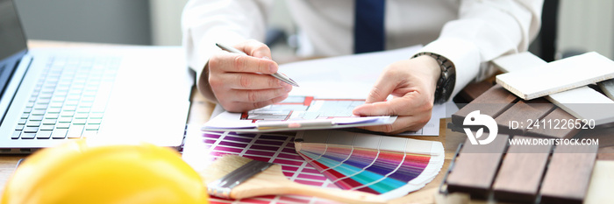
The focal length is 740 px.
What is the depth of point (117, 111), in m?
0.971
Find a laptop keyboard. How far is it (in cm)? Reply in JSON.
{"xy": [68, 99], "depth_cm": 99.8}
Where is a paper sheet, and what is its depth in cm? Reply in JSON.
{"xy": [339, 84], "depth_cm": 104.0}
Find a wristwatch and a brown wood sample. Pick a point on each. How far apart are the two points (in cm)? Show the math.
Wristwatch: pixel (443, 77), depth ≈ 97.0 cm
Brown wood sample: pixel (487, 104), depth ≈ 88.6 cm
Gap across the image ≈ 5.1 cm
Depth gap = 97.0 - 88.6 = 8.4 cm
Distance = √(gap across the image² + depth gap²) = √(5.1² + 8.4²) = 9.8 cm
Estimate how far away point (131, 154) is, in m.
0.649
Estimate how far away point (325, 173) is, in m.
0.817
